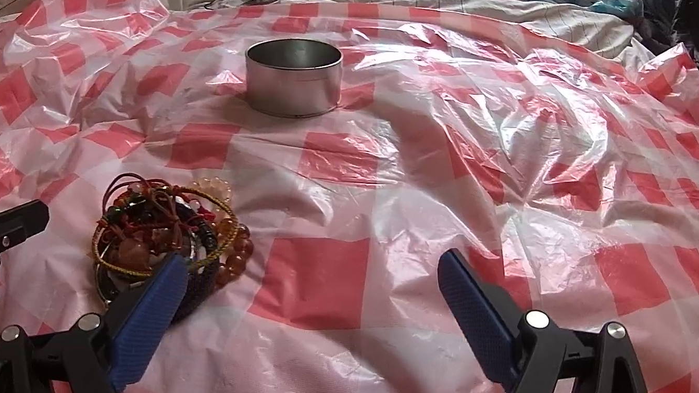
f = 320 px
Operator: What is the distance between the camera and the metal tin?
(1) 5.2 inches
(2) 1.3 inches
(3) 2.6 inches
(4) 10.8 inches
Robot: (4) 10.8 inches
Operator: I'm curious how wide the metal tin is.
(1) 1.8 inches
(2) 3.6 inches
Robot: (2) 3.6 inches
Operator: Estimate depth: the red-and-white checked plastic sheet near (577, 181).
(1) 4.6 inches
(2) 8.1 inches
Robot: (2) 8.1 inches
